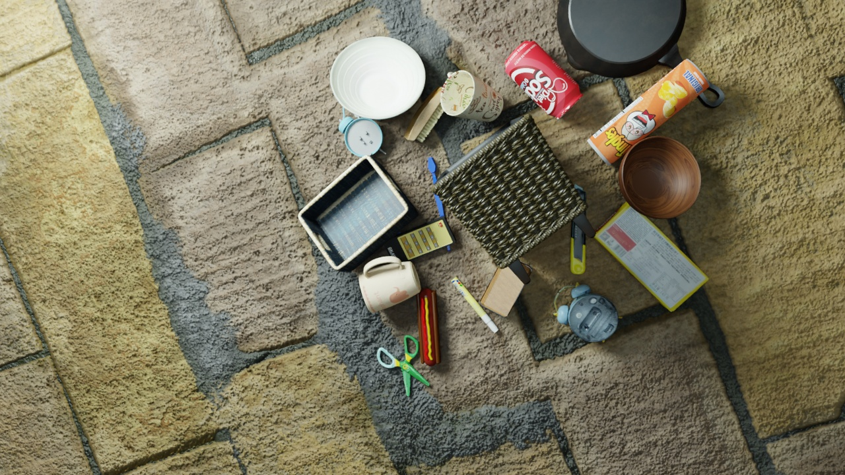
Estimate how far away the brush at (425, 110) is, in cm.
115.5
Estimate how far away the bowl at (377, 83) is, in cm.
114.3
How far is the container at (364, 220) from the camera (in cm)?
116.4
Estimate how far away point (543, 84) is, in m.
1.07
